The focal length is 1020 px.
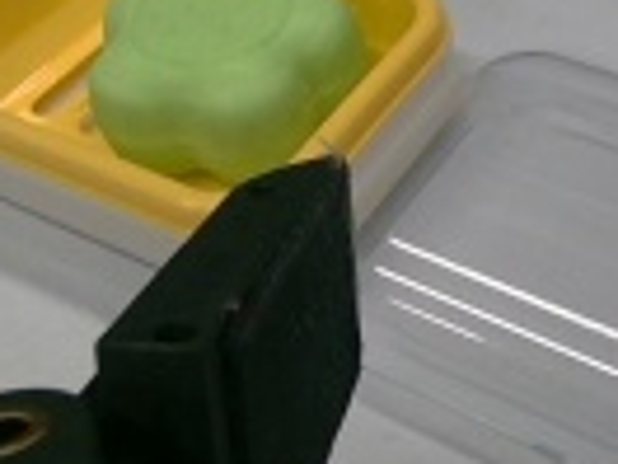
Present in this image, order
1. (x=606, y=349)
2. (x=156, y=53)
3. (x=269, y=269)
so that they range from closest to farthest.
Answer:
(x=269, y=269) < (x=606, y=349) < (x=156, y=53)

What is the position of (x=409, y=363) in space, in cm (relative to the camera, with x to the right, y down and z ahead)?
(2.3, 3.0, 23.3)

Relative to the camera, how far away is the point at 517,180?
261 millimetres

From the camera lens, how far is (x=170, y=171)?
25.2 centimetres

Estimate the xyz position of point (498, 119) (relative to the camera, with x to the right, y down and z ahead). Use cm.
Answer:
(5.2, -3.1, 27.6)

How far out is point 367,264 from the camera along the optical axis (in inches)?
9.99

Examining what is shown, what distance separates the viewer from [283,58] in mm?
243

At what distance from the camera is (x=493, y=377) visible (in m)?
0.225

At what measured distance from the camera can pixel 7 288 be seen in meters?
0.273

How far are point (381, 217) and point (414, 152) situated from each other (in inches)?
0.74

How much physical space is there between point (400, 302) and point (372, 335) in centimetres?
1.1

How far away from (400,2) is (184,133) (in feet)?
0.222

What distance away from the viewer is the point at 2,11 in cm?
30.5

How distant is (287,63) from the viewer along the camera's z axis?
24.3 cm

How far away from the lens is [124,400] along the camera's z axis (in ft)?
0.244

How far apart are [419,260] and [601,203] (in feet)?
0.159

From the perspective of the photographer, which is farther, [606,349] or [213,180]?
[213,180]

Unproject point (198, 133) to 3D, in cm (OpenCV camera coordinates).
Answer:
(-2.3, -2.2, 24.1)

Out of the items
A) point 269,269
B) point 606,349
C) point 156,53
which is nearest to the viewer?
point 269,269

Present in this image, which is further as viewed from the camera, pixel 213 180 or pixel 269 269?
pixel 213 180

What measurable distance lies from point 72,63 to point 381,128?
110mm

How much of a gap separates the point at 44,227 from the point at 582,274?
138 millimetres
